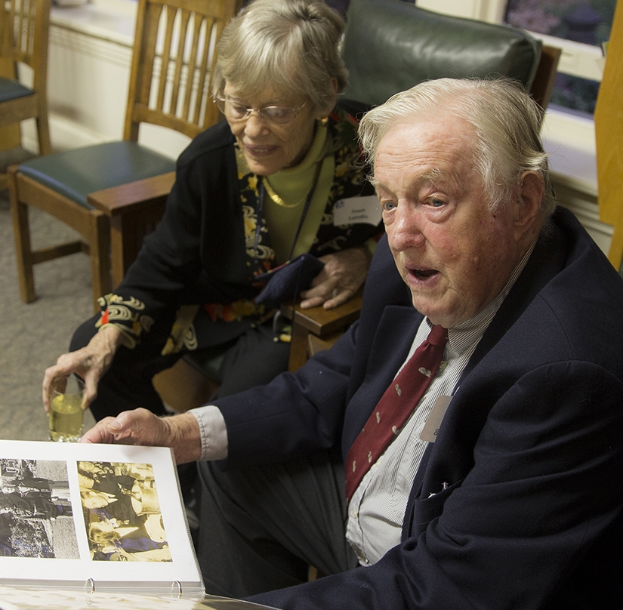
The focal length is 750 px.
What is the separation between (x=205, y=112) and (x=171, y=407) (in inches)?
42.8

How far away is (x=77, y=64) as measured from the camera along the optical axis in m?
3.75

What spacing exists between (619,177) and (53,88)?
3240mm

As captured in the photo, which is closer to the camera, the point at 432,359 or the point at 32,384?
the point at 432,359

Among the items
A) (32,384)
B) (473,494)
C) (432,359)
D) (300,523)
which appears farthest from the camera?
(32,384)

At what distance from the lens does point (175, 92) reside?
2.69 metres

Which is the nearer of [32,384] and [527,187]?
[527,187]

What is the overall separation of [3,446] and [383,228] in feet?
3.70

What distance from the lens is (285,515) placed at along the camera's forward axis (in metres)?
1.41

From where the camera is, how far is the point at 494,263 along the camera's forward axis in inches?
40.8

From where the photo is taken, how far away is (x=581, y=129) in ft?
8.34

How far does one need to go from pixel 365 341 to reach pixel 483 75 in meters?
0.78

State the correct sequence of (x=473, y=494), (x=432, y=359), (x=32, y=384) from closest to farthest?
(x=473, y=494)
(x=432, y=359)
(x=32, y=384)

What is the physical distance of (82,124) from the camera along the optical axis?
12.8 ft

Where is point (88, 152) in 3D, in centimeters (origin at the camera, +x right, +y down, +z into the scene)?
(-82, -56, 276)

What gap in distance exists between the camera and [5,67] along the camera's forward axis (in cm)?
370

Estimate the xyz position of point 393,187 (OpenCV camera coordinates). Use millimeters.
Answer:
(115, -165, 1056)

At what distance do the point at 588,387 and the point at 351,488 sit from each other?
0.54 metres

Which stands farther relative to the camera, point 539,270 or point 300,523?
point 300,523

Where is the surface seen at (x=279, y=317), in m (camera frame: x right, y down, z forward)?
(-0.08, 0.03, 1.84)

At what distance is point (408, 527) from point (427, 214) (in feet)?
1.51

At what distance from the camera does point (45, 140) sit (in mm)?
3482

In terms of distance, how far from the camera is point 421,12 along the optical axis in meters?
2.01
